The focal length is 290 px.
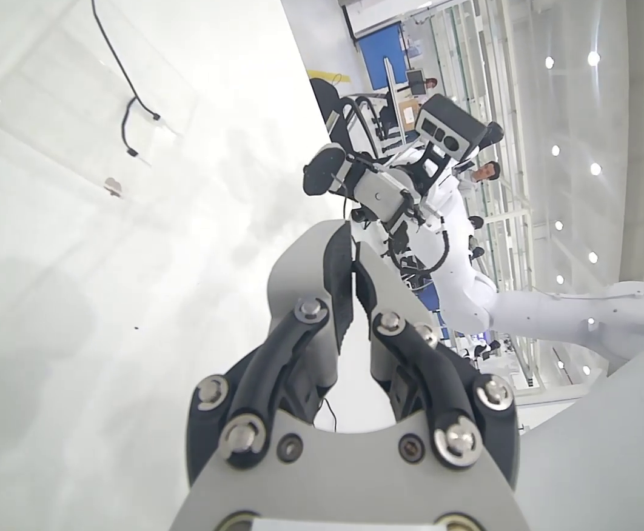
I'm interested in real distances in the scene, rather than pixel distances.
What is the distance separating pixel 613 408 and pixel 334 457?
43.1cm

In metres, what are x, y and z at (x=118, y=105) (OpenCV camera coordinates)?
(-0.154, -0.120, 0.217)

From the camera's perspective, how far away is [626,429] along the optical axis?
0.887ft

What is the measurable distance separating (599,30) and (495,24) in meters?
1.584

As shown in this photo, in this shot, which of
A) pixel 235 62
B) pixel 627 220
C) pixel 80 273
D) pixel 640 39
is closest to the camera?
pixel 80 273

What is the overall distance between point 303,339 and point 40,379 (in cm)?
15.5

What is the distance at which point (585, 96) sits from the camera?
11.909ft

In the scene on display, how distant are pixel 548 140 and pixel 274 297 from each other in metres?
6.398

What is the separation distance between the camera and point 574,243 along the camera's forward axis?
4.863 m

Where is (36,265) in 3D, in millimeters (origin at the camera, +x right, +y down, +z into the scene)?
(-151, 0, 160)

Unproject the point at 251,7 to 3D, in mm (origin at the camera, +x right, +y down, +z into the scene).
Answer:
(-118, -420, 440)

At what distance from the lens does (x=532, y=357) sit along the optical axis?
5.220 metres

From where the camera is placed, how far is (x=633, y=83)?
301.8 centimetres

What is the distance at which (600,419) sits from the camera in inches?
11.90

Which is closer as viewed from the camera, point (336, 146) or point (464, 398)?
point (464, 398)

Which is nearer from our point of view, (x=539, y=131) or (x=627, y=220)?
(x=627, y=220)

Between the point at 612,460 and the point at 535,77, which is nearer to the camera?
the point at 612,460

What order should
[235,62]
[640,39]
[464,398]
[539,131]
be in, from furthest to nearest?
[539,131], [640,39], [235,62], [464,398]

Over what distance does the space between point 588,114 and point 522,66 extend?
51.69 inches

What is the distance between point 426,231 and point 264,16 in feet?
1.537

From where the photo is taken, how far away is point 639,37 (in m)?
2.608

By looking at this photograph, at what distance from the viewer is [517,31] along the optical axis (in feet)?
12.807

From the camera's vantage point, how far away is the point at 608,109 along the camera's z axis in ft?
11.206
